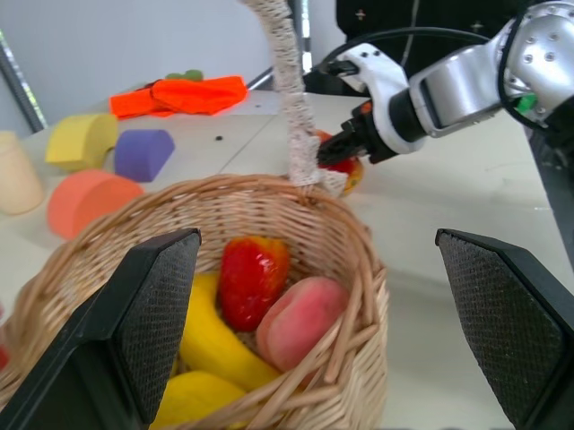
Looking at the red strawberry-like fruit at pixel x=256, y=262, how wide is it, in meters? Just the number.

0.047

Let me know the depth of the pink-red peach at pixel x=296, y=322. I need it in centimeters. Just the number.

20.1

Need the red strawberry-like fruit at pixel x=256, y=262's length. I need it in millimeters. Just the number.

69

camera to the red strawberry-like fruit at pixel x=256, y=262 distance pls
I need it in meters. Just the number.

0.254

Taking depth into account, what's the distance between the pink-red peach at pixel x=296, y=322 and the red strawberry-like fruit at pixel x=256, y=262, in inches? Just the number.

2.6

